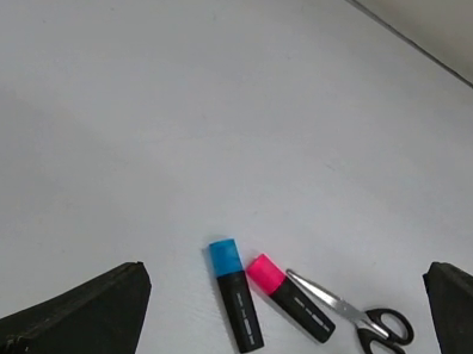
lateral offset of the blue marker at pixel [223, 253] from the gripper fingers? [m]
left by 0.068 metres
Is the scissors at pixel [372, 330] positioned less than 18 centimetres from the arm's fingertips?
no
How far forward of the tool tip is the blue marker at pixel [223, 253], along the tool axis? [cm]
about 16.6 centimetres
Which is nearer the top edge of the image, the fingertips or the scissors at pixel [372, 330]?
the fingertips
